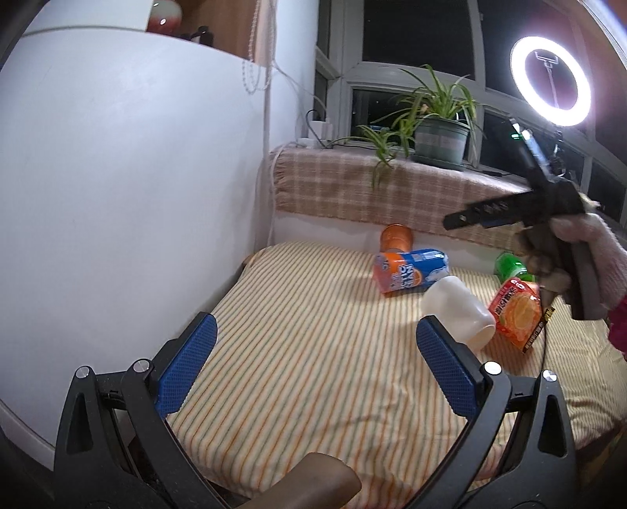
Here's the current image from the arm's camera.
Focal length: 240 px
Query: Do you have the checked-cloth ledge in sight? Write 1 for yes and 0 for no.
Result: 1
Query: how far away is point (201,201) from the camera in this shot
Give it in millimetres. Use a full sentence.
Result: Relative to the camera, point (201,201) sits at a depth of 346mm.
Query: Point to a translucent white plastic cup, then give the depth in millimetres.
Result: (459,309), 247mm
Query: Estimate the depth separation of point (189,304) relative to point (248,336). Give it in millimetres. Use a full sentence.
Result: Behind point (248,336), at a greater camera distance, sits point (189,304), by 62mm.
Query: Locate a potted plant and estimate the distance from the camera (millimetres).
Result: (441,137), 455mm
